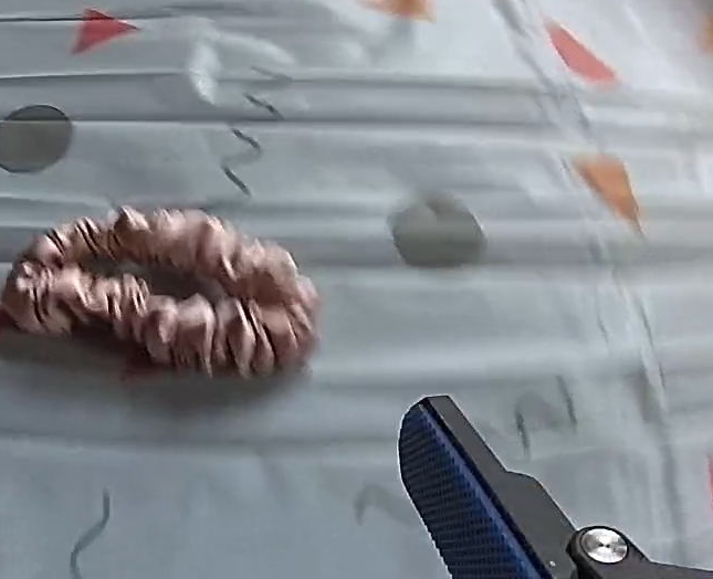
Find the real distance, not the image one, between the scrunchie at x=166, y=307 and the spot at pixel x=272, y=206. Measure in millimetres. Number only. 55
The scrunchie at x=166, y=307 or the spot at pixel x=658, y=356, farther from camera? spot at pixel x=658, y=356
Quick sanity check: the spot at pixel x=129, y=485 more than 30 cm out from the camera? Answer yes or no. No
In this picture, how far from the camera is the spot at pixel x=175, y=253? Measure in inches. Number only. 7.1
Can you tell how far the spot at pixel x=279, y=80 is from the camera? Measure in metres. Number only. 0.238
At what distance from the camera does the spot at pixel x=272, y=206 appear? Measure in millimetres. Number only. 212
